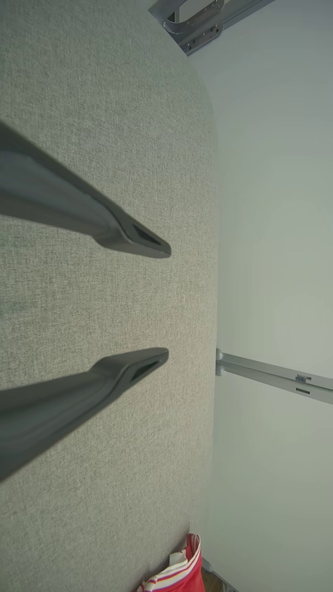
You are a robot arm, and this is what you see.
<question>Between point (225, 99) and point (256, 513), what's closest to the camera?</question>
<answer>point (225, 99)</answer>
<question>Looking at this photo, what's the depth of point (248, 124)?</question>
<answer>55.3cm</answer>
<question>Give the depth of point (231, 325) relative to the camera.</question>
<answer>68.9cm</answer>
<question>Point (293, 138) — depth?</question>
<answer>49.7cm</answer>
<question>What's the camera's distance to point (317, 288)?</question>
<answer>52.7cm</answer>
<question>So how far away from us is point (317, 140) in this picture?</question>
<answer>47.1cm</answer>
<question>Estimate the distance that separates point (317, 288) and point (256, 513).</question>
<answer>78.0cm</answer>
